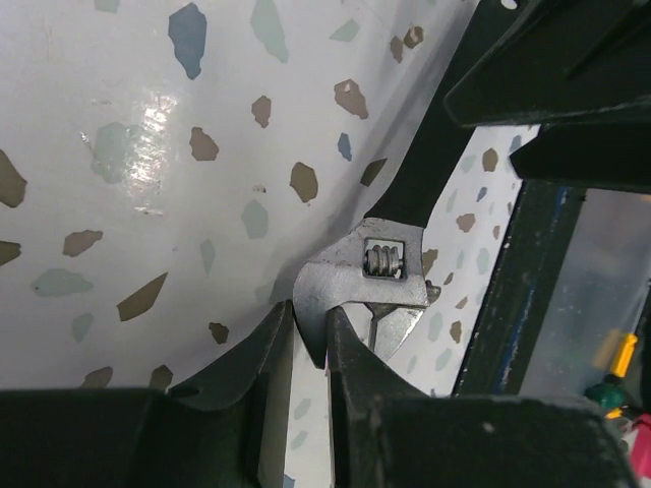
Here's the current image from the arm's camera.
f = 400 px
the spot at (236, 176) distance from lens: 5.2 inches
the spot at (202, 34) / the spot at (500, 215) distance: 8.5 inches
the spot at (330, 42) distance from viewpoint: 5.7 inches
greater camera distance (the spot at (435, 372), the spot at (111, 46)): the spot at (435, 372)
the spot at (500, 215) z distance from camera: 10.4 inches
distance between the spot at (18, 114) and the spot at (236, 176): 2.3 inches
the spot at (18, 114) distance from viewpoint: 3.6 inches
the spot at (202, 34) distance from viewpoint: 4.5 inches
